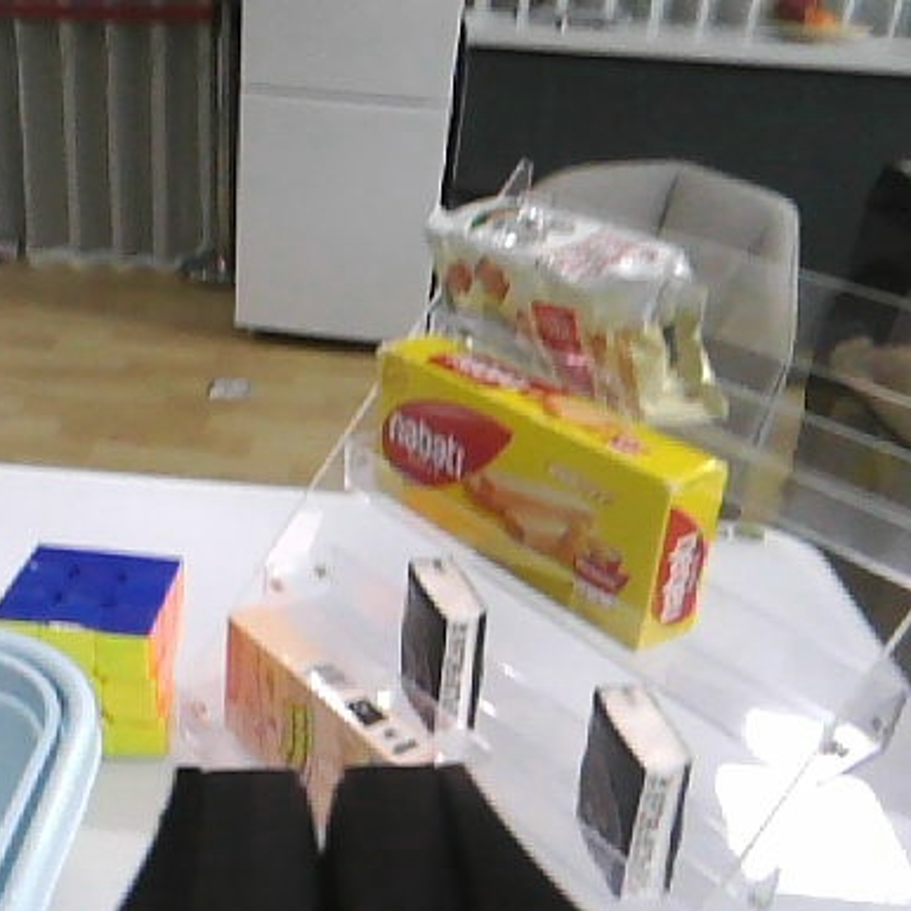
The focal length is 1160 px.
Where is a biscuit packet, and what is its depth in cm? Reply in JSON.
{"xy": [593, 305], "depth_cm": 52.2}
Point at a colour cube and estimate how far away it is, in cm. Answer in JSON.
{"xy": [105, 607], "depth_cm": 63.3}
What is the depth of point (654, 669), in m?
0.522
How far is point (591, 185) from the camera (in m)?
1.601
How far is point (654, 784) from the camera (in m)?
0.455
